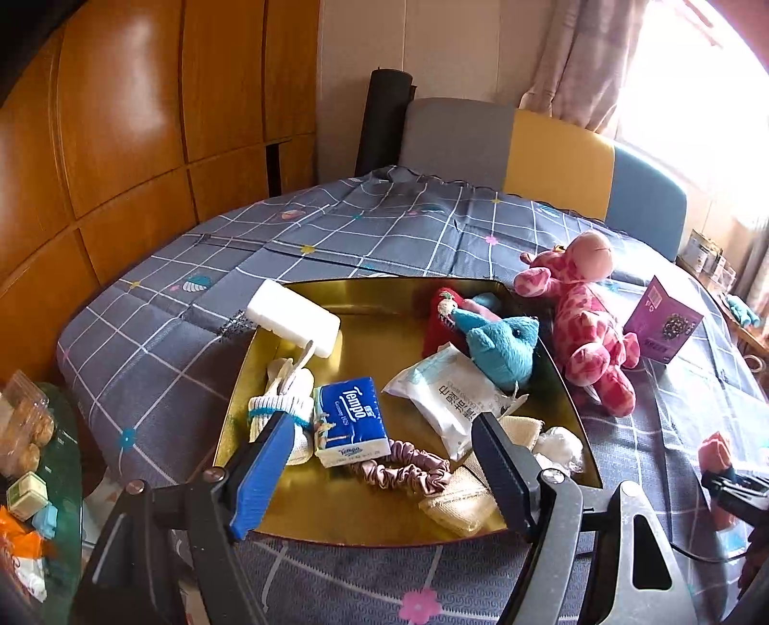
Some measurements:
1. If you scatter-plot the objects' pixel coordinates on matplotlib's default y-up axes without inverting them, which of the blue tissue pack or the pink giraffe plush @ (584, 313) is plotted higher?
The blue tissue pack.
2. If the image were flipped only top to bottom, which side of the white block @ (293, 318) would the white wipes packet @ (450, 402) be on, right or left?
Right.
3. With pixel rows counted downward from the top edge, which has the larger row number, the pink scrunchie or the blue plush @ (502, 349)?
The pink scrunchie.
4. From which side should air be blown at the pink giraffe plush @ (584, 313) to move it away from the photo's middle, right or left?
Left.
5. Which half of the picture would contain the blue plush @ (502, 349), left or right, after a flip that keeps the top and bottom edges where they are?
Left.
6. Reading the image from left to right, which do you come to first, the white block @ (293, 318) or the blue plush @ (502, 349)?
The white block.
